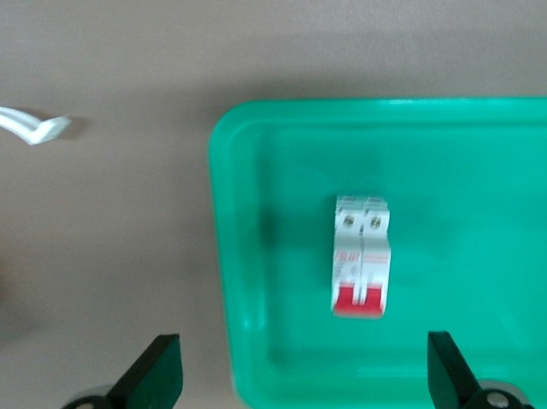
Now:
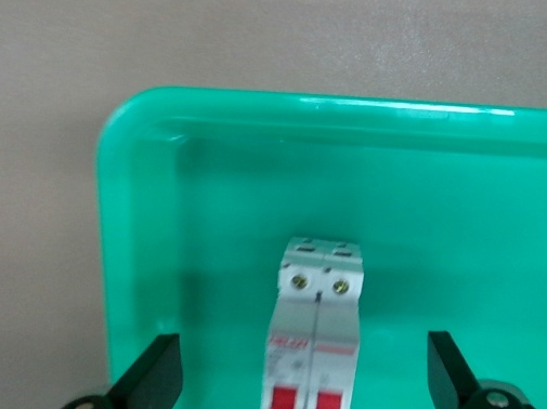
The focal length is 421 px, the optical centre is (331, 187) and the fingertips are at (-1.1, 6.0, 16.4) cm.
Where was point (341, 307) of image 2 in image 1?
[376, 234]
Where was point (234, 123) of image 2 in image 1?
[296, 121]
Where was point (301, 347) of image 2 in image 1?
[355, 260]
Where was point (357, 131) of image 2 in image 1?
[380, 120]
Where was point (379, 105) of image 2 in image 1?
[397, 103]
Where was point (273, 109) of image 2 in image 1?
[322, 111]
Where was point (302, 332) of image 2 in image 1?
[355, 250]
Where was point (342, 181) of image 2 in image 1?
[370, 152]
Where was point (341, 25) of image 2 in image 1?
[361, 46]
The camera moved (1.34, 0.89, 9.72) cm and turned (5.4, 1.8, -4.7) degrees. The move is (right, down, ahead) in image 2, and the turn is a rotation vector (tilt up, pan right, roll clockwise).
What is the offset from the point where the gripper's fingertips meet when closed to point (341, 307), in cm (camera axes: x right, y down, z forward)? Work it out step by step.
Same point in image 1: (376, 234)
Lens distortion: small
Without the rotation = (376, 234) rotated by (-5.4, -1.8, 4.7) degrees = (358, 278)
Shift in y = 278 − 307 = -29 px
Pixels from centre = 278 − 187 = 91 px
Depth = (focal length × move down − pixels from centre × move ahead) ÷ shift = (421 × 0.89 − 91 × 9.72) ÷ (-29) = (374.69 − 884.52) ÷ (-29) = -509.83 ÷ (-29) = 17.6 cm
Right of the camera = (x − centre x) × depth ÷ focal length = (341 − 331) × 17.6 ÷ 421 = 0.4 cm
Down from the camera = (y − centre y) × depth ÷ focal length = (307 − 187) × 17.6 ÷ 421 = 5.0 cm
From the fingertips = (right, down, depth) − fingertips = (0.4, 5.0, 17.6) − (-1.1, 6.0, 16.4) = (1.5, -1.0, 1.2) cm
Is that point where the fingertips would close? maybe
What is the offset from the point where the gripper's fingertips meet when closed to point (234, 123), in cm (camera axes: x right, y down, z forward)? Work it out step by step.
Same point in image 1: (296, 121)
Lens distortion: small
Without the rotation = (296, 121) rotated by (-5.4, -1.8, 4.7) degrees = (287, 158)
Shift in x = 287 − 234 = 53 px
Pixels from centre = 287 − 331 = -44 px
Depth = (focal length × move right − pixels from centre × move ahead) ÷ shift = (421 × 1.34 − (-44) × 9.72) ÷ 53 = (564.14 − (-427.68)) ÷ 53 = 991.82 ÷ 53 = 18.7 cm
Right of the camera = (x − centre x) × depth ÷ focal length = (234 − 331) × 18.7 ÷ 421 = -4.3 cm
Down from the camera = (y − centre y) × depth ÷ focal length = (123 − 187) × 18.7 ÷ 421 = -2.8 cm
From the fingertips = (right, down, depth) − fingertips = (-4.3, -2.8, 18.7) − (-1.1, 6.0, 16.4) = (-3.2, -8.8, 2.3) cm
Is that point where the fingertips would close? no
